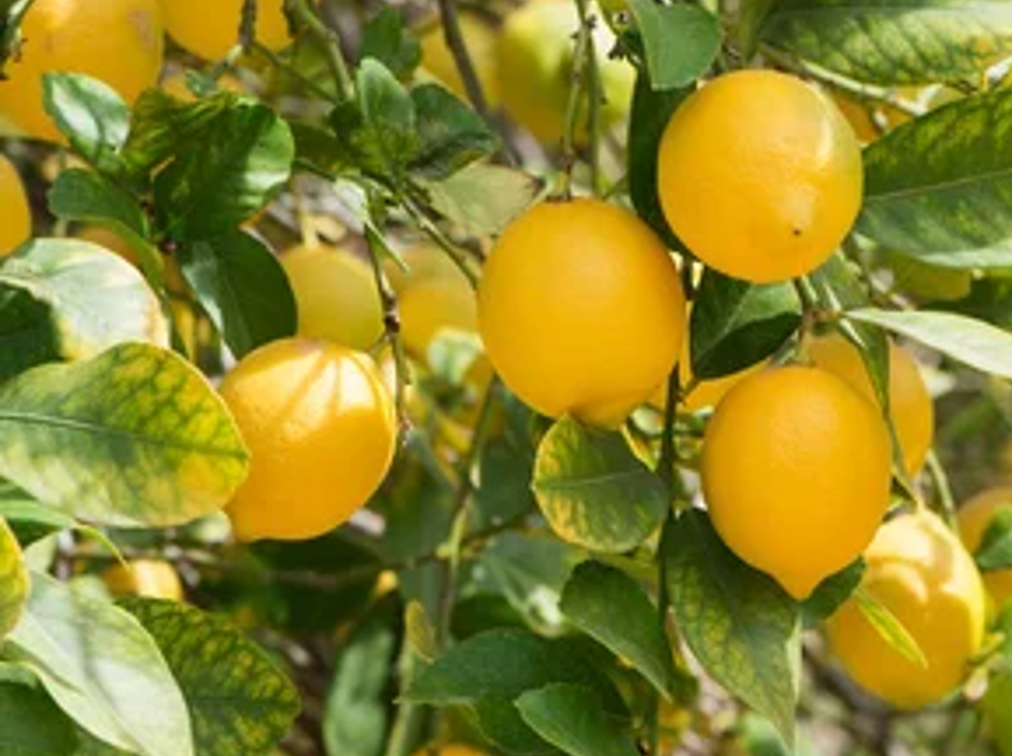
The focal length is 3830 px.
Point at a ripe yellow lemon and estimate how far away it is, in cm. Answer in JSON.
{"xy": [796, 474], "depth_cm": 123.5}
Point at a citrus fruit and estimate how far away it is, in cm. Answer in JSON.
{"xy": [579, 309], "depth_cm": 122.5}
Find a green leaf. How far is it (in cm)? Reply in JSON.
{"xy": [1003, 176], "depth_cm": 126.8}
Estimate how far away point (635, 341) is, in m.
1.236
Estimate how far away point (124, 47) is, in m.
1.445
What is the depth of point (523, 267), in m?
1.237
